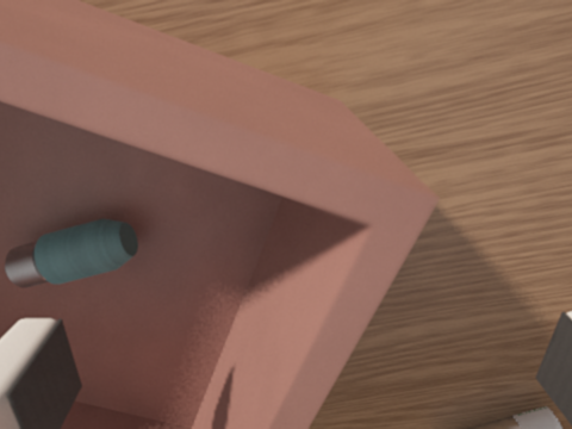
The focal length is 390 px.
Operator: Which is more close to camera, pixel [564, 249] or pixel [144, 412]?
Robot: pixel [564, 249]
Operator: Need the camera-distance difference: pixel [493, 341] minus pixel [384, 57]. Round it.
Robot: 2 inches
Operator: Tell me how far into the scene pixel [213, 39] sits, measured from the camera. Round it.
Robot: 5 inches
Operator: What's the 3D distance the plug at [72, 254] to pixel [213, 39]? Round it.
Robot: 3 inches
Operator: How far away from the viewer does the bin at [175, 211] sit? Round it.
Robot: 5 inches
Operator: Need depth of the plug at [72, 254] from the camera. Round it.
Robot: 5 inches
